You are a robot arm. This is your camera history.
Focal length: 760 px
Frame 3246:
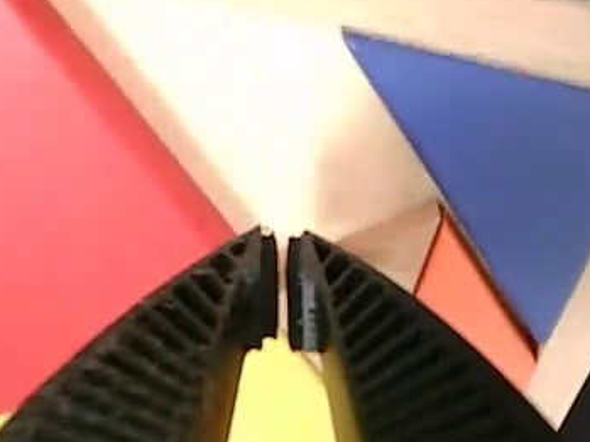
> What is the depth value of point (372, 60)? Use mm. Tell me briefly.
117 mm or so.
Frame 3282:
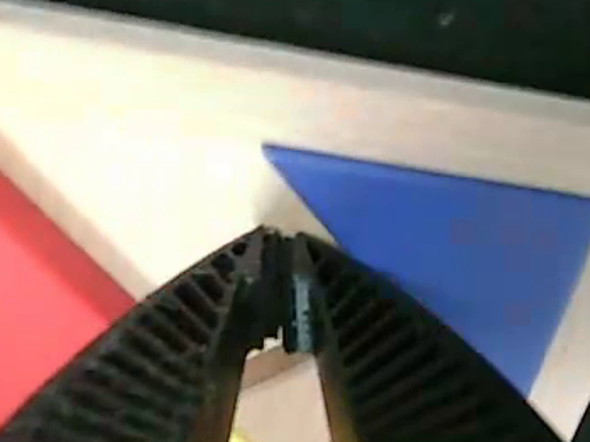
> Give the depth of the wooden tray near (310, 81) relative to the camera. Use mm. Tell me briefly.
Somewhere near 106 mm.
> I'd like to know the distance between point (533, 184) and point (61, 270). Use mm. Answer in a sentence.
I get 76 mm.
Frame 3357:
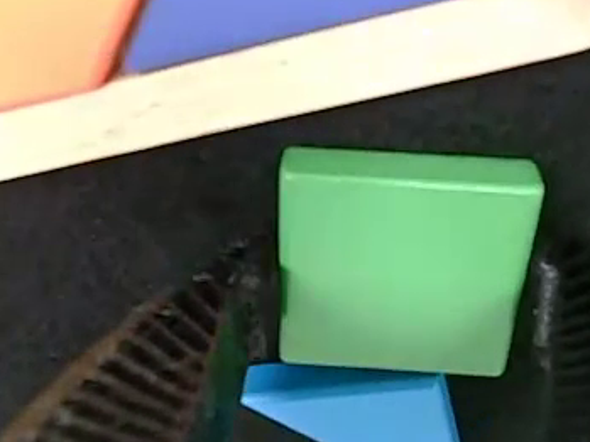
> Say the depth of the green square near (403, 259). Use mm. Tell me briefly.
Depth: 109 mm.
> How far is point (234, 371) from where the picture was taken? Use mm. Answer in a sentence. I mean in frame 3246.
I'd estimate 113 mm.
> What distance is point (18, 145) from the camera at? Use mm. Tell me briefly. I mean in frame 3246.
Somewhere near 132 mm.
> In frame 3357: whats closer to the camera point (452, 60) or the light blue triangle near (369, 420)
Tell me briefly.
point (452, 60)
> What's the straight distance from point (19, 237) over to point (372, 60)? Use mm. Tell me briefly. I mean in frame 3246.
Close to 71 mm.
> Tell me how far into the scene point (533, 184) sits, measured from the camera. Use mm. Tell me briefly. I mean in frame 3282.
111 mm.
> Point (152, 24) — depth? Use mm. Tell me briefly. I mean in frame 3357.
About 102 mm.
